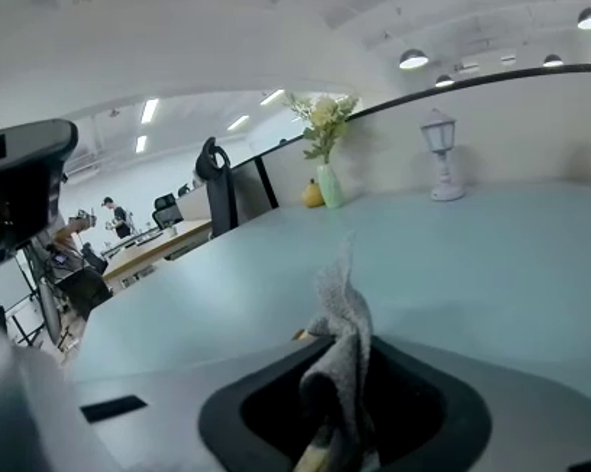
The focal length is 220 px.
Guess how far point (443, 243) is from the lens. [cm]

24.8

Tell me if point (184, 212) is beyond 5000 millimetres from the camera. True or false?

false

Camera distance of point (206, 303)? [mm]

350

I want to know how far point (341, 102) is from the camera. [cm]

48.0

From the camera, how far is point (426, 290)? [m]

0.190

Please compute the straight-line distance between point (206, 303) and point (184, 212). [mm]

2103

